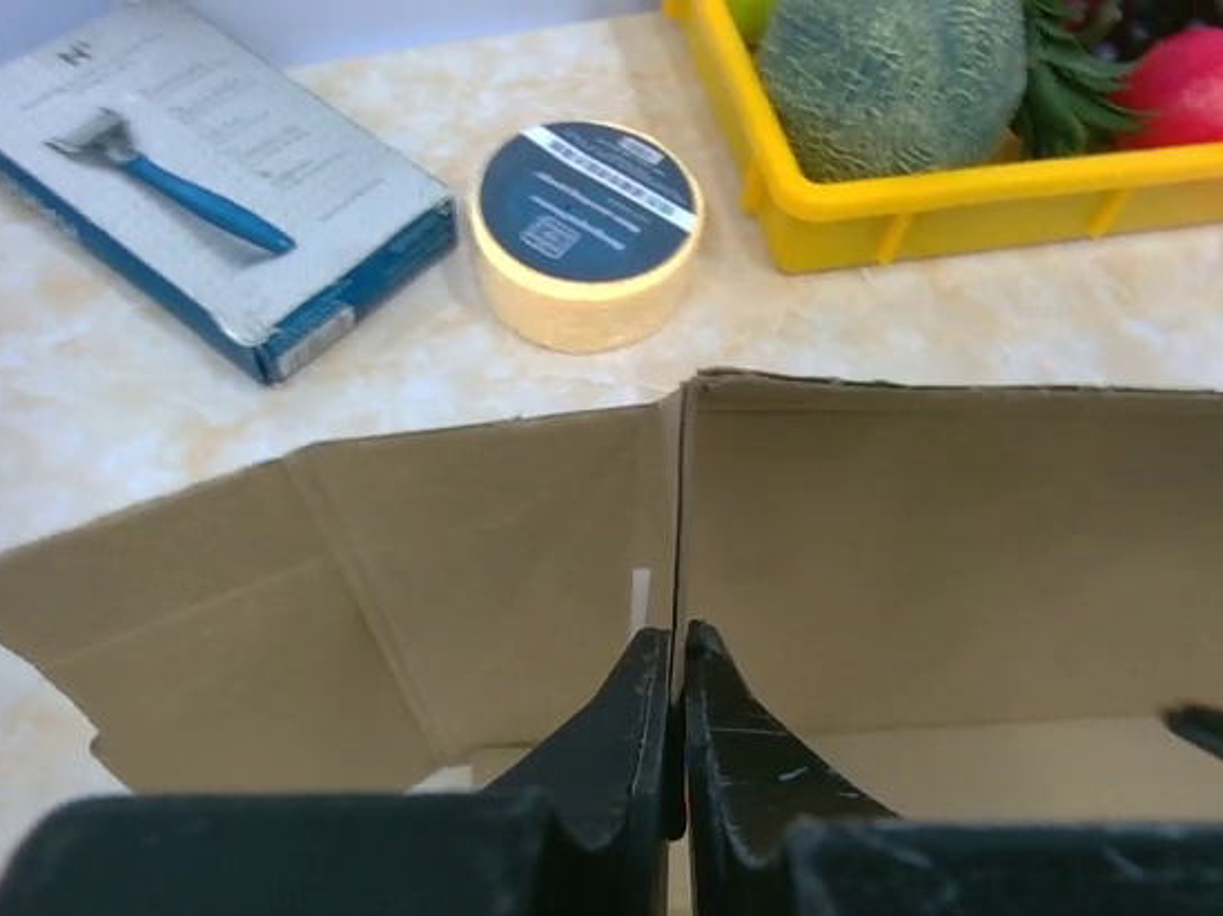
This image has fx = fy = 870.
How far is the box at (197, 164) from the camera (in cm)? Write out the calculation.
Real span ~ 19.3 cm
Edges: (44, 46), (378, 304)
Span in pixels = sqrt((378 - 44)**2 + (304 - 46)**2) = 422 px
Distance = focal length * real span / span in pixels = 870 * 19.3 / 422 = 39.8 cm
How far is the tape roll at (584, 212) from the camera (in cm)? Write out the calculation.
Real span ~ 10.9 cm
Edges: (586, 123), (586, 353)
Span in pixels = 353 - 123 = 230 px
Distance = focal length * real span / span in pixels = 870 * 10.9 / 230 = 41.2 cm
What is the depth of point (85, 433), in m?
0.344
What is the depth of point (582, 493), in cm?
18.4
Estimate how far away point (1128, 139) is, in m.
0.436
